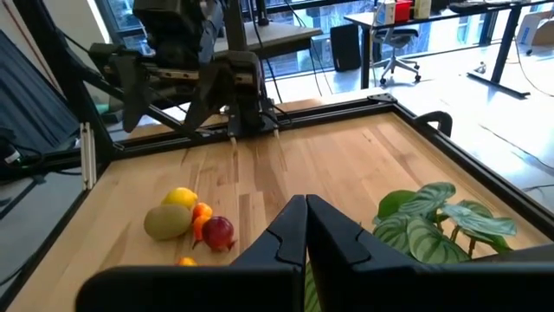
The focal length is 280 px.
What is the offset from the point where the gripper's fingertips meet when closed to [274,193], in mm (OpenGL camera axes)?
(-24, -50, -399)

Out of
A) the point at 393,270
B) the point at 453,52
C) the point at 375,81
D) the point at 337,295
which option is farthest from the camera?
the point at 453,52

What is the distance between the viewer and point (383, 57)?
11.064ft

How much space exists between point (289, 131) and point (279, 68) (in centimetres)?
304.2

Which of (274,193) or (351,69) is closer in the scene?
(274,193)

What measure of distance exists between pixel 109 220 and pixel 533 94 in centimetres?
334.8

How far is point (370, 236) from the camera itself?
0.071 m

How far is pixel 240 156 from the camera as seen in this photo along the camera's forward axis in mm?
632

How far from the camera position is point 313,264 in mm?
90

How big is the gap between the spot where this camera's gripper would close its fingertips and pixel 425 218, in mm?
186

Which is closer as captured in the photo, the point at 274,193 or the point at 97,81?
the point at 274,193

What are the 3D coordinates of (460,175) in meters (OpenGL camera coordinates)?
(0.312, -0.035, -0.487)

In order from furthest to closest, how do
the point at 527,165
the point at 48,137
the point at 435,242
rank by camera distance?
the point at 48,137
the point at 527,165
the point at 435,242

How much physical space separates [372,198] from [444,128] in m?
0.285

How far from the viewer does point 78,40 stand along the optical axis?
2842mm

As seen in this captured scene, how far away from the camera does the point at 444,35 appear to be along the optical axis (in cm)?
345.7

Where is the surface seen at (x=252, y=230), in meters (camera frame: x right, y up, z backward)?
(-0.047, -0.117, -0.438)

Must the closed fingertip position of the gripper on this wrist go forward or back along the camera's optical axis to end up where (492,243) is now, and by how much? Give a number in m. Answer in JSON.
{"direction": "forward", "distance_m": 0.118}

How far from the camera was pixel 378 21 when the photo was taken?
2.135 metres

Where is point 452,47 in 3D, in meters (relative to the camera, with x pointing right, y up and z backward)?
(2.161, 1.380, -3.538)

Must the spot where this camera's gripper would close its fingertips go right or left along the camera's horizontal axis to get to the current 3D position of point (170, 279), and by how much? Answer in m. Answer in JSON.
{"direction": "left", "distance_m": 0.024}

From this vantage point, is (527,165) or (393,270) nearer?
(393,270)

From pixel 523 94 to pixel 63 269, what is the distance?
3338 millimetres

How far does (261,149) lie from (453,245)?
1.528 ft

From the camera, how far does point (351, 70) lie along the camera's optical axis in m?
3.478

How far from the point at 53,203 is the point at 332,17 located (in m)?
3.323

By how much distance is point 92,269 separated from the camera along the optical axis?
409 mm
